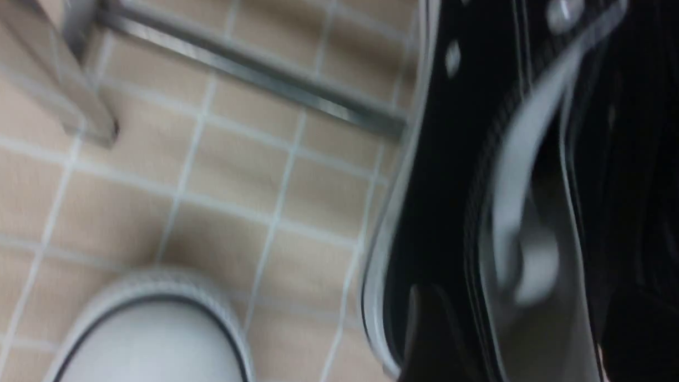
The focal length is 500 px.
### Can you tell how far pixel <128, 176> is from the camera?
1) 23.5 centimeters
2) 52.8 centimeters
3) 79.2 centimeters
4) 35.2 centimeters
1

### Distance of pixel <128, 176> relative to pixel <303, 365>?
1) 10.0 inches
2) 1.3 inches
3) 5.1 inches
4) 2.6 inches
3

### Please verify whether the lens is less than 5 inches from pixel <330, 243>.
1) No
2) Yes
1

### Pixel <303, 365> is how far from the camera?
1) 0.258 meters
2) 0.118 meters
1

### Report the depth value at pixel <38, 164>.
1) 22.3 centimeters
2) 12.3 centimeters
1

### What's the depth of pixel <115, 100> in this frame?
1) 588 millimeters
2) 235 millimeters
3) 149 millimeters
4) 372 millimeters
2

